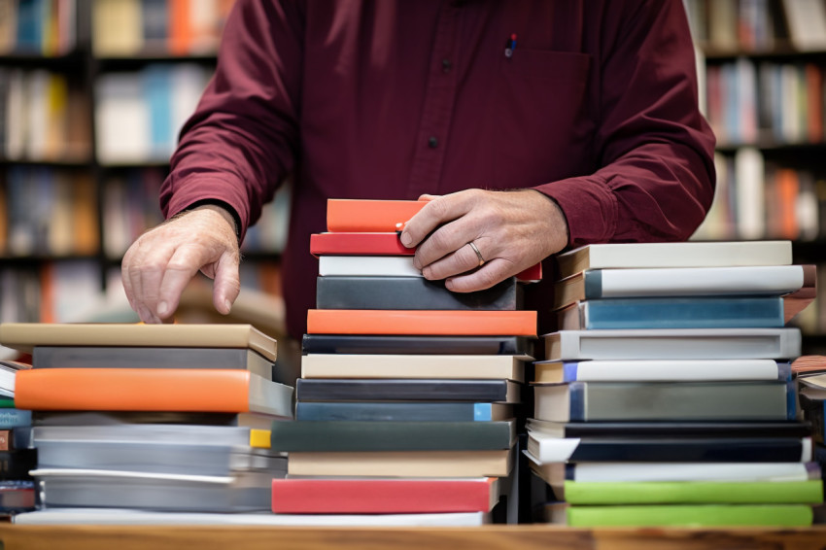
The distance between the lens and the green book at pixel (684, 516) is 1.003 m.
In this image, the depth of the orange book at pixel (151, 391) is roughly 1.030 m.
From the viewpoint of this photo, the gray book at pixel (666, 402) is 1.033 m away.
In the real scene, the orange book at pixel (151, 391) and the gray book at pixel (666, 402) are separated by 0.487 m, point to point.
From the viewpoint of this photo, pixel (502, 322) is 1.084 m away.
Pixel (20, 429) is at a depth of 1.061 m.
Relative to the camera, pixel (593, 267) sits at a depth of 1.063 m.
Relative to the camera, pixel (491, 354) sits at a depth of 1.081 m.
